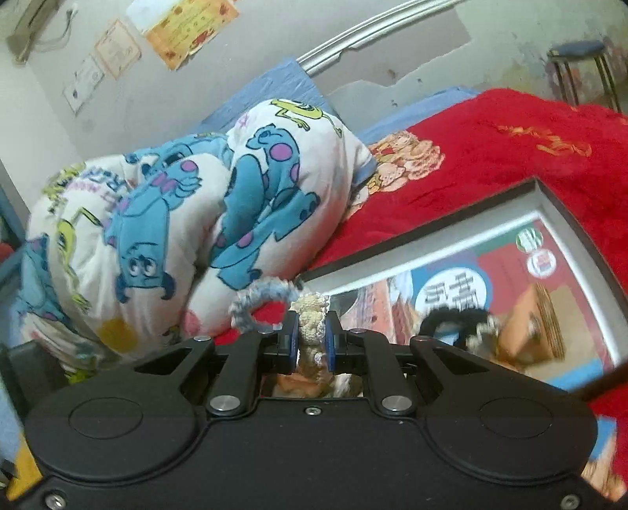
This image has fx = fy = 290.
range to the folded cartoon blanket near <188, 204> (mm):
446
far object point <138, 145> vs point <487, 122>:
point <138, 145>
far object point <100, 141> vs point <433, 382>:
point <100, 141>
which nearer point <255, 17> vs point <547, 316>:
point <547, 316>
